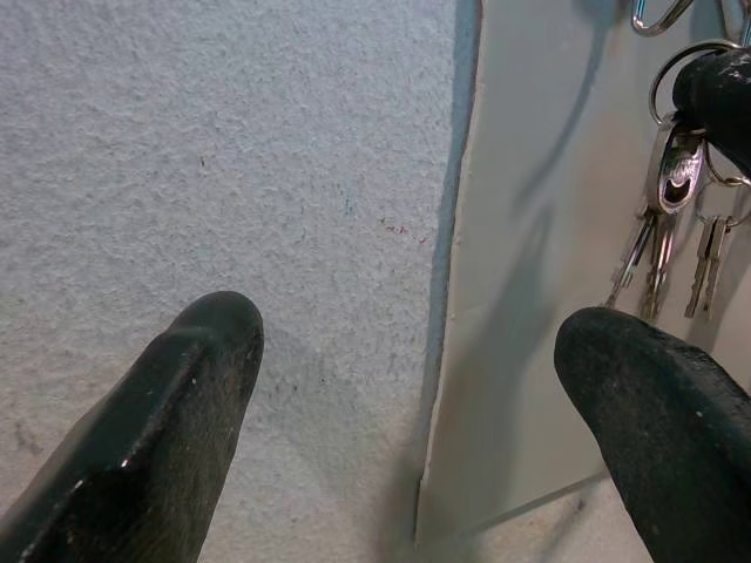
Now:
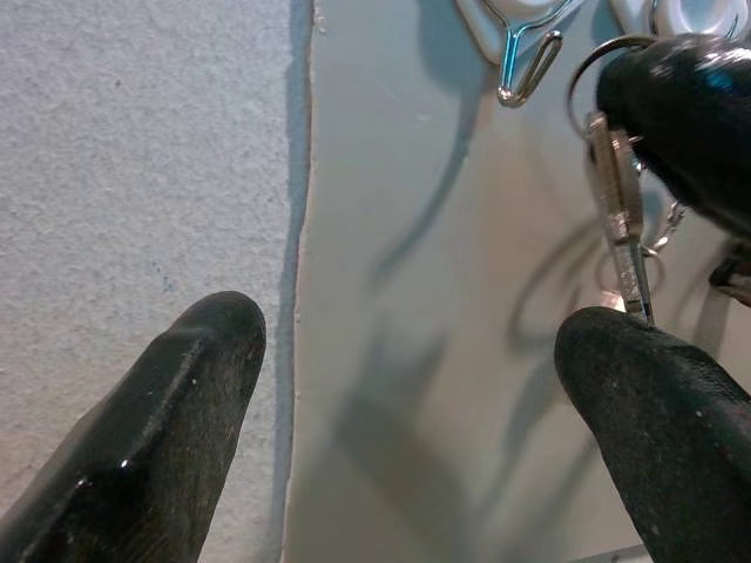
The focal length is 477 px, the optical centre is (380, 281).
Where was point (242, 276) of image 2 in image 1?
[411, 199]
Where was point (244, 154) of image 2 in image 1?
[419, 74]
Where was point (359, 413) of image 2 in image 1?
[494, 334]
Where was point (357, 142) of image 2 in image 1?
[512, 67]
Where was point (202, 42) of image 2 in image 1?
out of view
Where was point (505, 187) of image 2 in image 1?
[617, 116]
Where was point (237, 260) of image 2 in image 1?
[408, 184]
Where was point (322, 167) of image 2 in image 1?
[483, 90]
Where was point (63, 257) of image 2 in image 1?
[260, 177]
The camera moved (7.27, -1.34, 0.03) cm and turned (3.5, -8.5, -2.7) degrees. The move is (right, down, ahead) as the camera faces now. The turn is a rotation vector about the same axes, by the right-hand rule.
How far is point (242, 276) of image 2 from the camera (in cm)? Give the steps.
In image 1: (411, 199)
Lens distortion: small
Without the rotation = (411, 199) rotated by (-3.5, 8.5, 2.7) degrees = (486, 231)
Disparity in x = 486 - 242 = 244 px
Pixels from centre = 486 - 380 = 106 px
Depth = (focal length · move right - pixels from centre · move ahead) / disparity = (477 · 7.27 - 106 · 0.03) / 244 = (3467.79 - 3.18) / 244 = 3464.61 / 244 = 14.2 cm
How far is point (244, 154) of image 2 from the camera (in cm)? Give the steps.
In image 1: (419, 74)
Lens distortion: small
Without the rotation = (419, 74) rotated by (-3.5, 8.5, 2.7) degrees = (499, 107)
Disparity in x = 499 - 244 = 255 px
Pixels from centre = 499 - 380 = 119 px
Depth = (focal length · move right - pixels from centre · move ahead) / disparity = (477 · 7.27 - 119 · 0.03) / 255 = (3467.79 - 3.57) / 255 = 3464.22 / 255 = 13.6 cm
